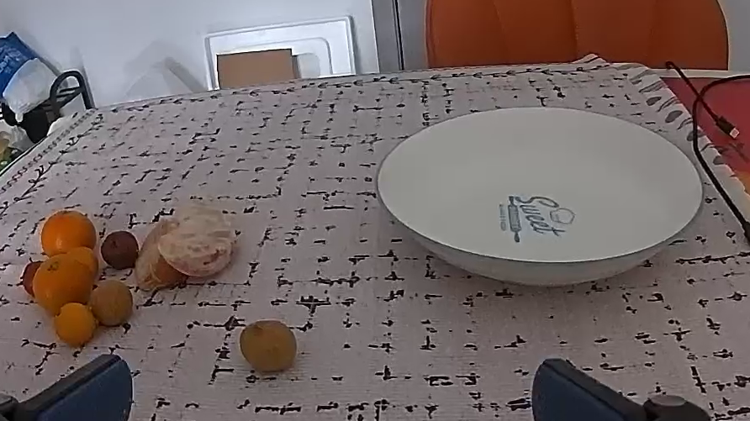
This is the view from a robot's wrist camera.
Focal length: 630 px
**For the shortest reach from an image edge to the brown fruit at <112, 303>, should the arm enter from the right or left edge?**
Left

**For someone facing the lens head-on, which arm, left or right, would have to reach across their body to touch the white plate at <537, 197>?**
Right

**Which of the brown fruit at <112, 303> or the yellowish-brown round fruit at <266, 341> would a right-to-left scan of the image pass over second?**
The brown fruit

